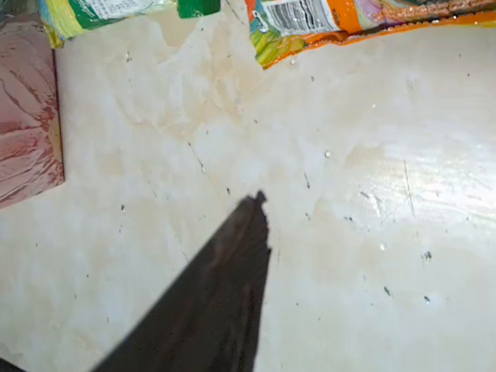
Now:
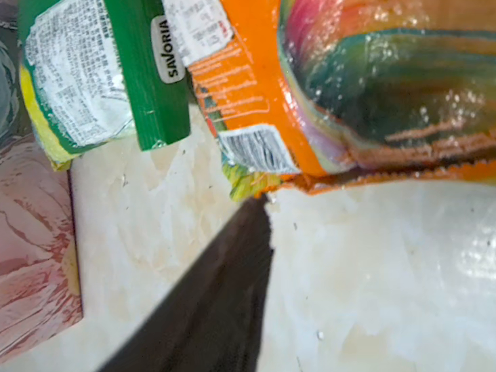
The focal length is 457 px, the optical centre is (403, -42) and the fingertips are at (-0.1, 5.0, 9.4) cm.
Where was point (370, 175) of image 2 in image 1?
[397, 26]
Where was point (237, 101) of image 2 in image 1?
out of view
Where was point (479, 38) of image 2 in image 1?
out of view
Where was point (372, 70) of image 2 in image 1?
out of view
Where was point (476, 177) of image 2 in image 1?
[475, 22]
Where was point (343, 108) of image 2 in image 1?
out of view
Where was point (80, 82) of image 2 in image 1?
out of view
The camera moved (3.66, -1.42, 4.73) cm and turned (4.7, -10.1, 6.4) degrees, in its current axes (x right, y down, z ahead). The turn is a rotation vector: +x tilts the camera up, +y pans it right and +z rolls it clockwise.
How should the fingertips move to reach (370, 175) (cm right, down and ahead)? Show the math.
Match in image 1: (397, 26)
Lens distortion: small
With the camera's turn undone = (397, 26) rotated by (-4.7, 10.1, -6.4) degrees = (489, 62)
Shift in x = 489 - 370 = 119 px
Pixels from centre = 489 - 403 = 86 px
Depth = (focal length * move right - pixels from centre * move ahead) / shift = (457 * 3.66 - 86 * 4.73) / 119 = (1672.62 - 406.78) / 119 = 1265.84 / 119 = 10.6 cm
Right of the camera ≈ -0.8 cm
Down from the camera ≈ 4.7 cm
From the fingertips = (right, down, depth) - fingertips = (-0.8, 4.7, 10.6) - (-0.1, 5.0, 9.4) = (-0.7, -0.3, 1.2) cm
Between the fingers? maybe
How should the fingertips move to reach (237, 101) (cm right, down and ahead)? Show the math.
Match in image 1: out of view, so can't triangulate
Depth by eye ≈ 13.0 cm
Right of the camera ≈ -4.7 cm
Down from the camera ≈ 3.8 cm
From the fingertips = (right, down, depth) - fingertips = (-4.7, 3.8, 13.0) - (-0.1, 5.0, 9.4) = (-4.6, -1.2, 3.6) cm
Between the fingers? no
